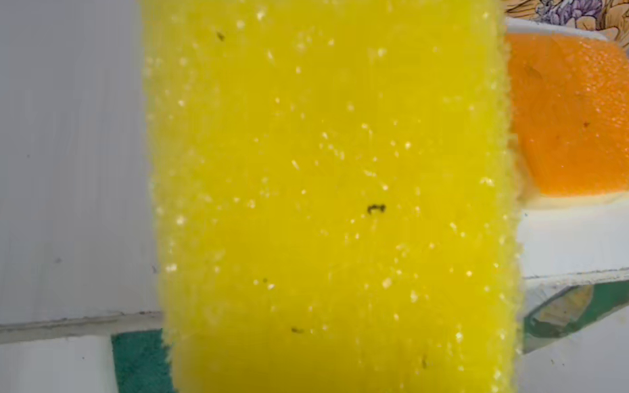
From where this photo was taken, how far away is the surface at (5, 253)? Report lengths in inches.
6.7 inches or so.
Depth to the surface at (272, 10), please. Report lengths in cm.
Maybe 8.0 centimetres.
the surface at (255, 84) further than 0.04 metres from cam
yes
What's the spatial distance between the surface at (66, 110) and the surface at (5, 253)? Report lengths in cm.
The distance is about 6.4 centimetres.
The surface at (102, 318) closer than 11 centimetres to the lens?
no
